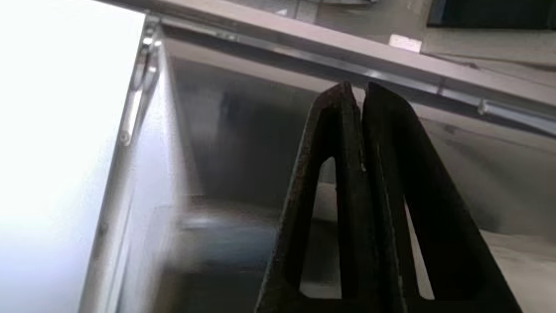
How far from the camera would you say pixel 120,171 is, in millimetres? 679 millimetres
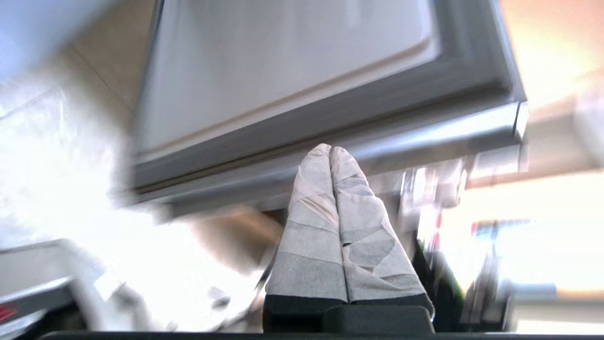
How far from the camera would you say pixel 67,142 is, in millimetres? 816 millimetres
